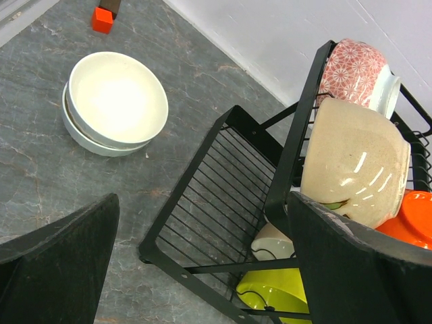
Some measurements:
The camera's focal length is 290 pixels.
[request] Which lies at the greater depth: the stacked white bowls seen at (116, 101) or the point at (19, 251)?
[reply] stacked white bowls seen at (116, 101)
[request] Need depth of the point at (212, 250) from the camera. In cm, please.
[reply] 44.1
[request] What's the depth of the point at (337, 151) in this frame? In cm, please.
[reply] 20.1
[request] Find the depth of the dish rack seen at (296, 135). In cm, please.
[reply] 24.4
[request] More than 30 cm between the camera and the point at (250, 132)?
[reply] Yes
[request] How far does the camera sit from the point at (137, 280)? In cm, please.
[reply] 36.1
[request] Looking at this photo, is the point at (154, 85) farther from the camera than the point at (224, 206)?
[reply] No
